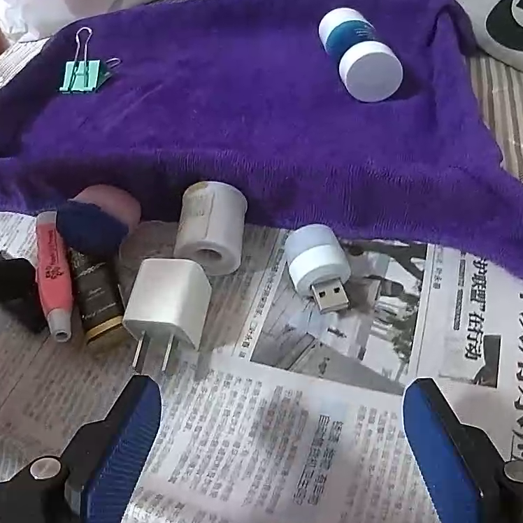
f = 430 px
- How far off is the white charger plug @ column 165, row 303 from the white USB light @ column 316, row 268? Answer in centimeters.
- Around 5.8 cm
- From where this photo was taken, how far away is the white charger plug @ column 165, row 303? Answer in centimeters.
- Around 15.5 cm
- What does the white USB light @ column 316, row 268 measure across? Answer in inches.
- Around 0.9 in
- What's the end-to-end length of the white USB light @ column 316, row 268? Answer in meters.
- Around 0.036 m
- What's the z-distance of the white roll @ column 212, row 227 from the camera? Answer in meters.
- Around 0.170 m
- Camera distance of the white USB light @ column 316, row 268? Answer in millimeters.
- Around 165 mm
